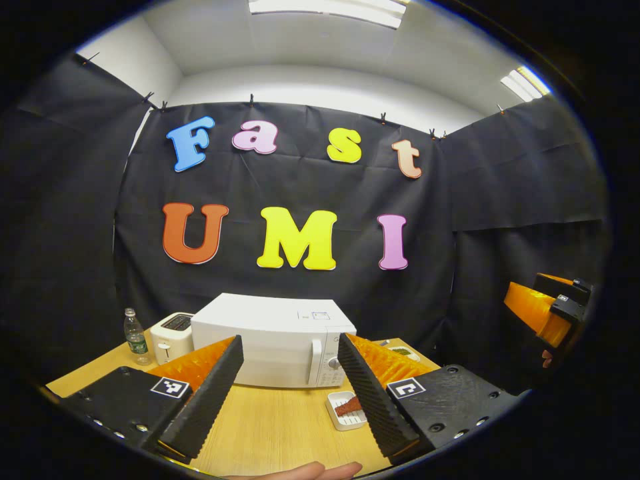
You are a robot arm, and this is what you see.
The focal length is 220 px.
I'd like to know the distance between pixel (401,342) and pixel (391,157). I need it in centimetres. Around 102.6 centimetres.
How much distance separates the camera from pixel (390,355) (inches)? Around 4.4 inches.
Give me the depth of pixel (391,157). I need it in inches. Around 40.2 inches.
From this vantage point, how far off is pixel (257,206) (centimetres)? Around 87.4 centimetres.
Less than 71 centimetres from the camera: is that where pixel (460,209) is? No.
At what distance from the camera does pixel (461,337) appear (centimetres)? Around 82.5 centimetres.
